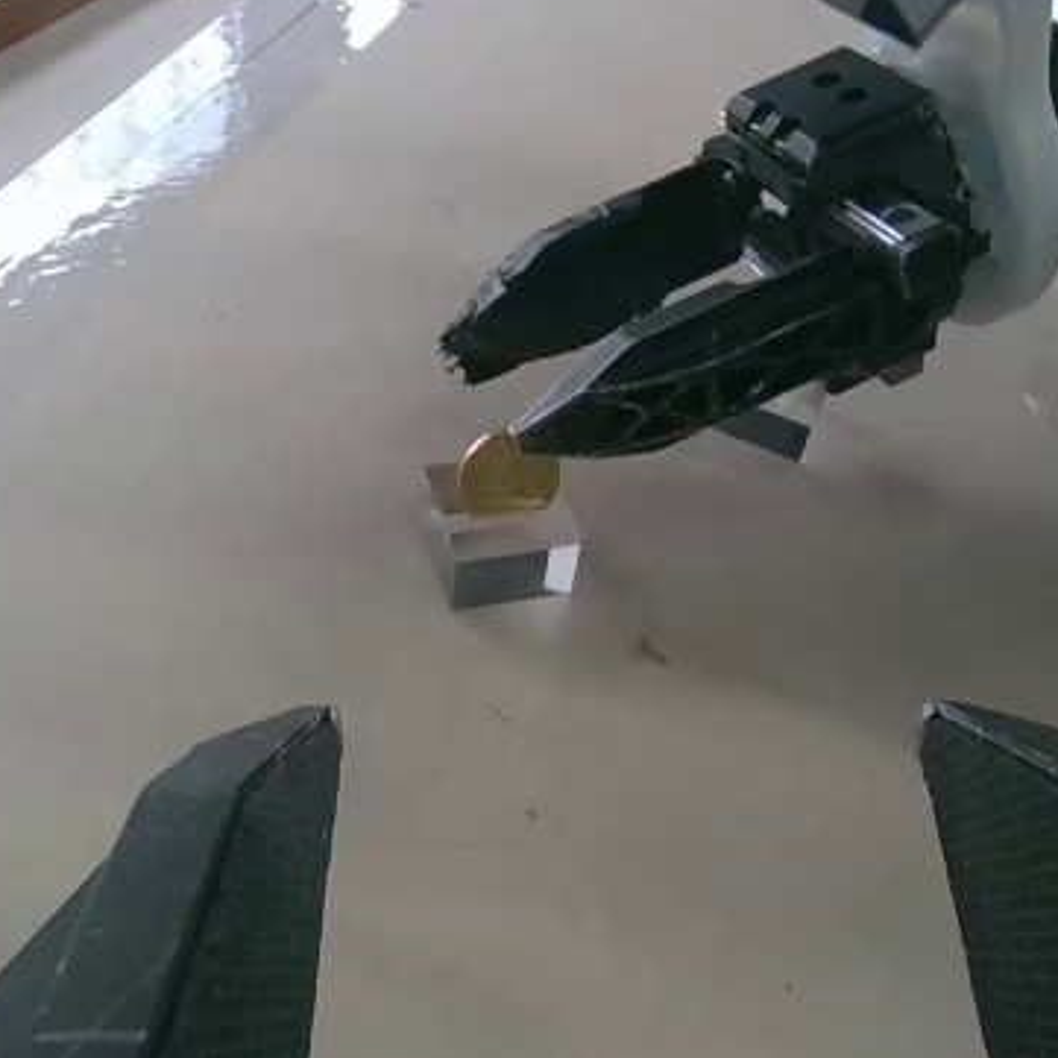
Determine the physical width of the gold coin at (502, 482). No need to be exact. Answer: 22 mm.
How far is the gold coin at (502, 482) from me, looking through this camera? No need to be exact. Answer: 251 mm.
